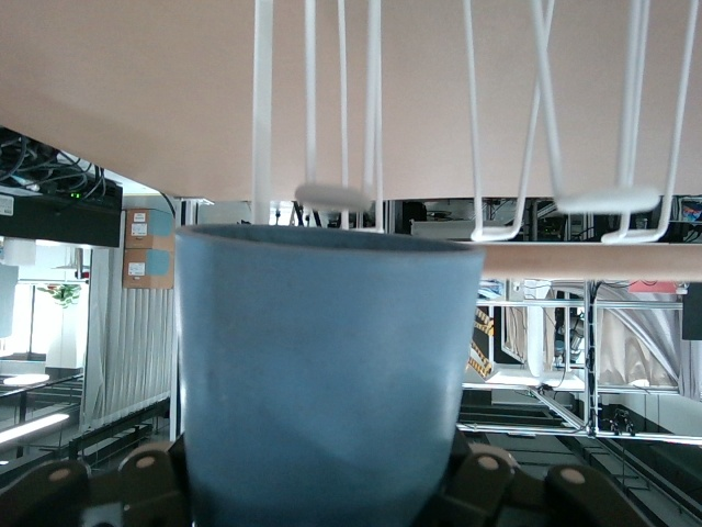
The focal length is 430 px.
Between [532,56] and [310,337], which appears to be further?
[532,56]

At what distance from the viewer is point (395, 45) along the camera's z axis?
1.046 ft

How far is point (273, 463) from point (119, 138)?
559 millimetres

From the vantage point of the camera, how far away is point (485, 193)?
0.793 meters

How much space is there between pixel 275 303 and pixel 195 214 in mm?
890

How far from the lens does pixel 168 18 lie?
0.291 metres

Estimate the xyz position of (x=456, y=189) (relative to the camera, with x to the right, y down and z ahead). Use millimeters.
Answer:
(184, -142, 766)

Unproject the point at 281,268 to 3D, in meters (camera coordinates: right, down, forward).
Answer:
(-0.014, 0.000, 0.082)

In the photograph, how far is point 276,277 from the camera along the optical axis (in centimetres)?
8.3

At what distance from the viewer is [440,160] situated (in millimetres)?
598

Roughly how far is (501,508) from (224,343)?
0.067 metres

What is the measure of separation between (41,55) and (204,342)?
15.07 inches

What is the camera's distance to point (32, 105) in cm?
43.6

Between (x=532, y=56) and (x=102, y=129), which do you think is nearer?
(x=532, y=56)

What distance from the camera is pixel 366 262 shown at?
3.26 inches

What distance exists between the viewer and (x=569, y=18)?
0.283 m

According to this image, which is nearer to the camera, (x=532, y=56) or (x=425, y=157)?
(x=532, y=56)
